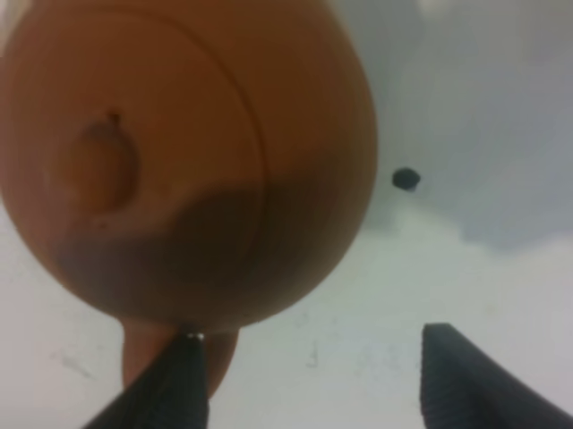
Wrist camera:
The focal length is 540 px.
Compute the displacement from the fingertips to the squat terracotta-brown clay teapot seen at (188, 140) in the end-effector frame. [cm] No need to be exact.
left by 2 centimetres, up by 5 centimetres, back by 0 centimetres
